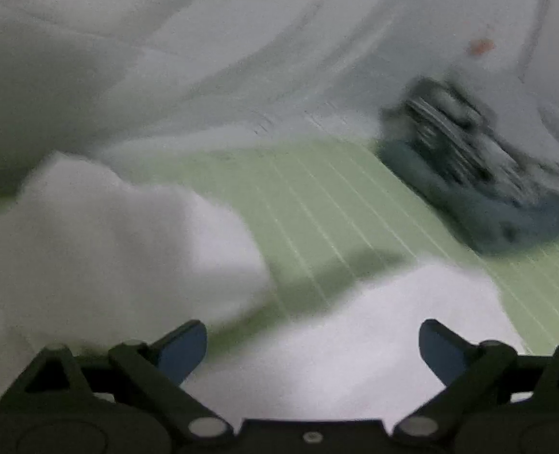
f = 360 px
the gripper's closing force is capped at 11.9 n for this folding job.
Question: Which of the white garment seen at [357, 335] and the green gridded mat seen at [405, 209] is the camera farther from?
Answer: The green gridded mat

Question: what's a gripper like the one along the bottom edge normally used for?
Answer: it's used for grabbing, holding and moving objects.

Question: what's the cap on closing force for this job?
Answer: the closing force is capped at 11.9 n.

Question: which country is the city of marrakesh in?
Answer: marrakesh is in morocco.

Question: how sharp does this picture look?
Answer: pretty blurry and soft

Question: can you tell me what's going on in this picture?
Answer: a dark gripper is at the bottom of the view, over pale crumpled fabric on a green lined surface, with a dark grey bundle of cloth at the upper right.

